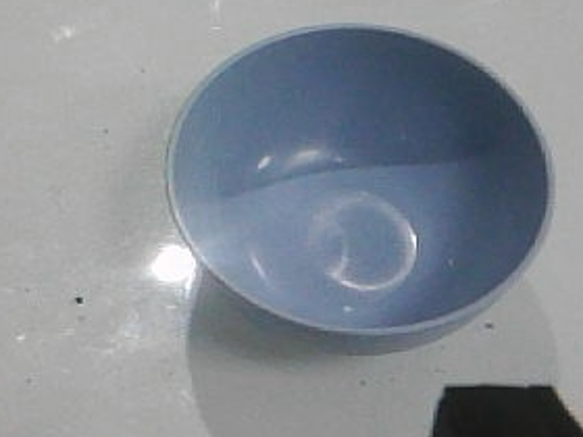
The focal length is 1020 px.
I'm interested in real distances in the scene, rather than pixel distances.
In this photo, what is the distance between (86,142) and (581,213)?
0.206 meters

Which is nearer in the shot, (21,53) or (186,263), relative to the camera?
(186,263)

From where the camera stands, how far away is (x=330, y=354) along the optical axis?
0.382m

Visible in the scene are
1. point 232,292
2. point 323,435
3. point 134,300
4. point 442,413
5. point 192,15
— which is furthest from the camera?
point 192,15

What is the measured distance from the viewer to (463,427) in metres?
0.103

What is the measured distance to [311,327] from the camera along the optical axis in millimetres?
328

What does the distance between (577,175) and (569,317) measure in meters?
0.067

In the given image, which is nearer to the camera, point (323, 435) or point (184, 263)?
point (323, 435)

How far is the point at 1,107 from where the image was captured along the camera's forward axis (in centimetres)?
44.2

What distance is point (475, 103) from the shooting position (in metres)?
0.393

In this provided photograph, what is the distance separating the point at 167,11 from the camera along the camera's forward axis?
475 millimetres

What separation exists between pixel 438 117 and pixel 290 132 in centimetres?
5.9

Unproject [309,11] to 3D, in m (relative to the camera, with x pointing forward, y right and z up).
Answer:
(0.478, 0.008, 0.097)

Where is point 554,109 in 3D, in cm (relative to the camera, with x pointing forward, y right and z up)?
(44.9, 11.2, 4.7)

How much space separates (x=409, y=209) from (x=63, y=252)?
139 millimetres

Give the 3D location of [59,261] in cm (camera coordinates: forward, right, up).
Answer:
(40.0, -9.2, -1.7)

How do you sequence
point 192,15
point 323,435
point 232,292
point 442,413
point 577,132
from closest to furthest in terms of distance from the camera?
point 442,413, point 232,292, point 323,435, point 577,132, point 192,15

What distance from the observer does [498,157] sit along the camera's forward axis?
38.9 centimetres

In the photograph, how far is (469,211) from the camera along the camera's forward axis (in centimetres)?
40.0

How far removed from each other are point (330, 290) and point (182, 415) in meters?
0.074

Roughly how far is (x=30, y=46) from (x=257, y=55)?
0.425 feet

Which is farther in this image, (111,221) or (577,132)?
(577,132)

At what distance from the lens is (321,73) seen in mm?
408
